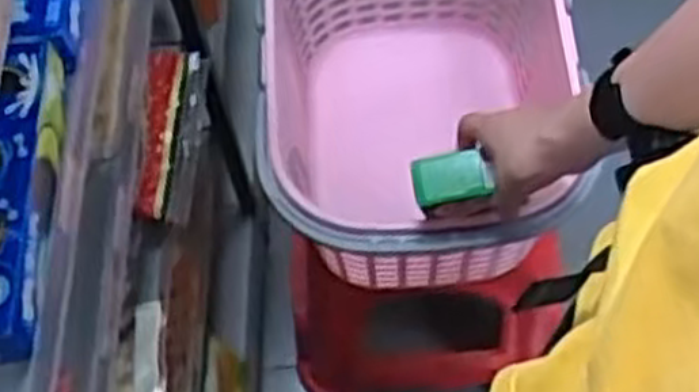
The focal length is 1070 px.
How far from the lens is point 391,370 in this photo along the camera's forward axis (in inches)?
60.48

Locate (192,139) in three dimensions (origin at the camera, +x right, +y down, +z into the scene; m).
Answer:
(-0.162, -0.060, 1.122)

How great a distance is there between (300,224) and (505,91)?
44.1 centimetres

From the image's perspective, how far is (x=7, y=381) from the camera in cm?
71.4

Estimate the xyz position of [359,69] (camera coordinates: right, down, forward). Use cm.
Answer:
(1.2, -15.5, 130.4)

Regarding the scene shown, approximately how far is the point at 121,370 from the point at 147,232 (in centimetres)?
17.6

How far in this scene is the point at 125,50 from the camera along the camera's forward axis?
3.275ft

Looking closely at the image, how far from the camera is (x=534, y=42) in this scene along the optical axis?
122.7cm

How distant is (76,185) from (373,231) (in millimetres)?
265

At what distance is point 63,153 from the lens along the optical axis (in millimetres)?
796

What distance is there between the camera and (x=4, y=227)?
0.702 m

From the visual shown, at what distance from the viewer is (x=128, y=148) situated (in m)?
0.959

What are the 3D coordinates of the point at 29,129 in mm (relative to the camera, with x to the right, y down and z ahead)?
(-212, -45, 729)

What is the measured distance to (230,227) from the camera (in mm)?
1645

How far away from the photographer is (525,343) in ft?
4.875
